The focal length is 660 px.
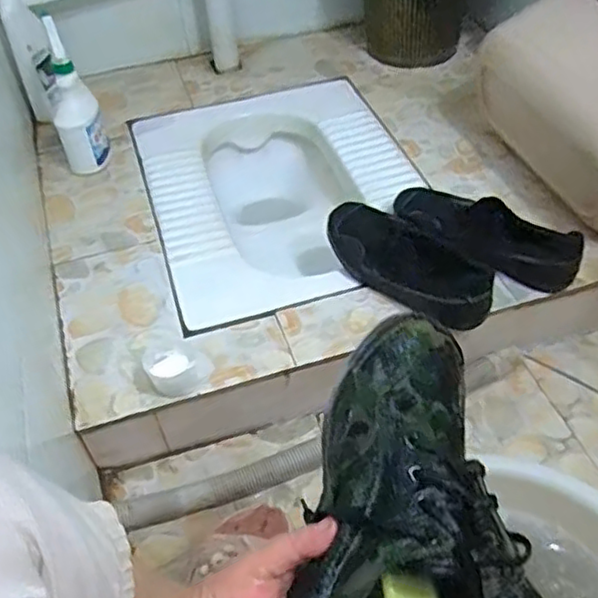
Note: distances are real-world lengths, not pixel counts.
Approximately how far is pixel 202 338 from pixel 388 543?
530 millimetres

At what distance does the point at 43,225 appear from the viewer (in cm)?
96.4

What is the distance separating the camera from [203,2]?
1.25 m

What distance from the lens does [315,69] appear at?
4.181ft

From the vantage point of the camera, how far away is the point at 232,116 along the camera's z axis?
1.19 meters

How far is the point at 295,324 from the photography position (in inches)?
32.89

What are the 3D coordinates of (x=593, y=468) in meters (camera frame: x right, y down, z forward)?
(0.353, 0.203, 0.783)

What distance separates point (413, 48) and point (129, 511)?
966mm

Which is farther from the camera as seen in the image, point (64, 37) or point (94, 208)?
point (64, 37)

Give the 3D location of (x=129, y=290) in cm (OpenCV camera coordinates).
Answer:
(-22.9, -1.1, 89.9)

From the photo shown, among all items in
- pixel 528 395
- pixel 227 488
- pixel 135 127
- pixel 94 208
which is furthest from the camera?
pixel 135 127

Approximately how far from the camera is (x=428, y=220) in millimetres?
881

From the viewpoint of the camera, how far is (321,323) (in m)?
0.83

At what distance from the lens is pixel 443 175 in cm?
101.5

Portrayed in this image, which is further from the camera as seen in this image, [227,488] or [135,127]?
[135,127]

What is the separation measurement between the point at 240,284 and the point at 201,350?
0.12m

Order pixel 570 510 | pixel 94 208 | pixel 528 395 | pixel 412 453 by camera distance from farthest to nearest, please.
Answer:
pixel 94 208
pixel 528 395
pixel 570 510
pixel 412 453

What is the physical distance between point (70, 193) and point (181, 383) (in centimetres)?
45.5

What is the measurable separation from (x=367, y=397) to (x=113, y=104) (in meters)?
1.00

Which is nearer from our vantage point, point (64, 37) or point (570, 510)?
point (570, 510)

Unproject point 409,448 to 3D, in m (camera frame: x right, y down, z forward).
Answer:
(0.061, 0.083, 0.364)

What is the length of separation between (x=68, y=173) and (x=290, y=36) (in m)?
0.53

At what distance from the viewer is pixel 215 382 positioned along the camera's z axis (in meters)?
0.77
